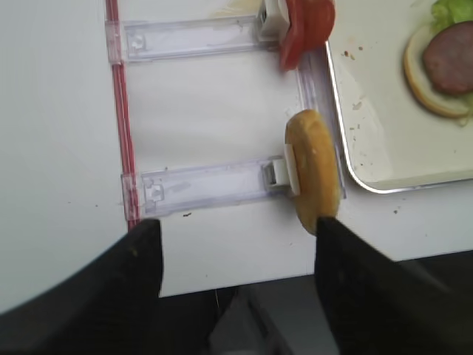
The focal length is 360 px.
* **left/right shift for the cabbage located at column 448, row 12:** Right by 7.5 inches
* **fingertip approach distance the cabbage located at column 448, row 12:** 9.7 inches
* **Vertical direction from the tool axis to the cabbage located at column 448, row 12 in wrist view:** Up
